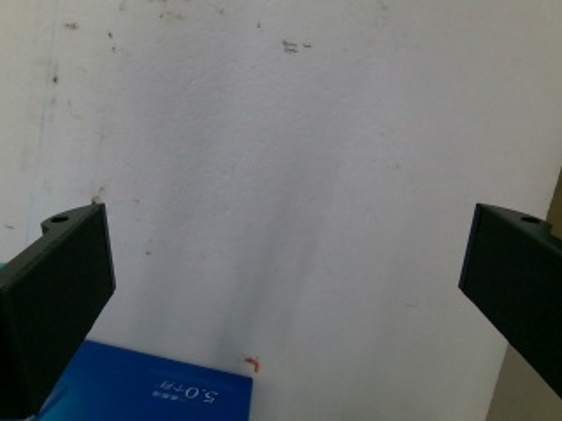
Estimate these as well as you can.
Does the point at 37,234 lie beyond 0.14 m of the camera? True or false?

true

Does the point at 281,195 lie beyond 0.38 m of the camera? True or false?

false

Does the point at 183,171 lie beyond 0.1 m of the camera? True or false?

true

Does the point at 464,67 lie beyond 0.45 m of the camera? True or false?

false

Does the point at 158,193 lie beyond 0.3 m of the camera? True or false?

false

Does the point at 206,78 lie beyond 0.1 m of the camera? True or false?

true

